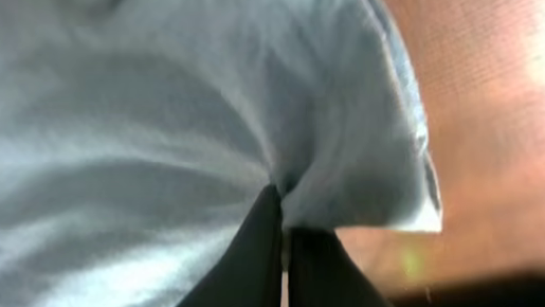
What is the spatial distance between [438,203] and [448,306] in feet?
0.32

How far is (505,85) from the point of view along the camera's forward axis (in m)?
0.13

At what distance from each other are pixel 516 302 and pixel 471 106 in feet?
0.49

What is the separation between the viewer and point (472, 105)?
0.452 feet

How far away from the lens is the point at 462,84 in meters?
0.13

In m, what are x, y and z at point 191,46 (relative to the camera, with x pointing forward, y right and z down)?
(0.139, -0.033, -0.043)

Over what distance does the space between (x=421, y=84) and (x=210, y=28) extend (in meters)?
0.09

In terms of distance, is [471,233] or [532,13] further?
[471,233]

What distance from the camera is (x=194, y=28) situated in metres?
0.14

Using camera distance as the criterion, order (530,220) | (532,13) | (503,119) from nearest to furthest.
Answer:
(532,13), (503,119), (530,220)

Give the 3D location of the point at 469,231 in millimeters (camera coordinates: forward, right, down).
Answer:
(180, 106, 42)

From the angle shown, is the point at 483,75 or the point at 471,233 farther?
the point at 471,233

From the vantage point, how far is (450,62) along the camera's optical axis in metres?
0.13

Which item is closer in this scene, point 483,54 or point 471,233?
point 483,54

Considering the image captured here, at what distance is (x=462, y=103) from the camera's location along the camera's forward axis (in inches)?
5.43

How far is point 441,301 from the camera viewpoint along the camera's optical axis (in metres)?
0.22

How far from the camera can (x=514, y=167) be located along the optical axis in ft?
0.50

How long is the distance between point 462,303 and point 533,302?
3.9 centimetres

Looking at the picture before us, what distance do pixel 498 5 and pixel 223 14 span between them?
98 mm

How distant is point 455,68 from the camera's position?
130mm

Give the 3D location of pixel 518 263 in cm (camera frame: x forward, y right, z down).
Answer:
(18.8, 13.9, 6.2)

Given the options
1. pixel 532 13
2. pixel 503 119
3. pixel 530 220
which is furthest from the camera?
pixel 530 220
